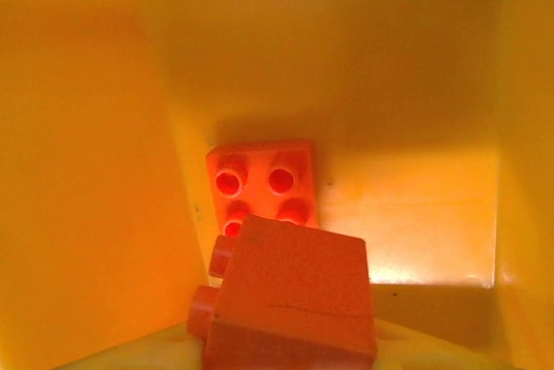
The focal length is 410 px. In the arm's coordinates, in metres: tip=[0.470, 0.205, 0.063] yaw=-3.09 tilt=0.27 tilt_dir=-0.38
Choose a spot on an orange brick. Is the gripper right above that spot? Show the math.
Orange brick: at (296, 312)
Spot straight below the gripper: (283, 335)
Offset right in the image ≈ 0.006 m
Offset up in the image ≈ 0.017 m
Image right, in the arm's axes = (cos(yaw), sin(yaw)) = (cos(-3.09), sin(-3.09)) = (-0.999, -0.052)
Image up, in the arm's axes = (-sin(yaw), cos(yaw)) = (0.052, -0.999)
Move = offset right * image right + offset up * image up = 0.006 * (-0.999, -0.052) + 0.017 * (0.052, -0.999) = (-0.005, -0.017) m
New position = tip + move = (0.470, 0.205) + (-0.005, -0.017) = (0.465, 0.188) m
Distance to move = sqrt((-0.005)^2 + (-0.017)^2) = 0.018 m
Lined up (within 0.02 m)? 0.018 < 0.02, so yes
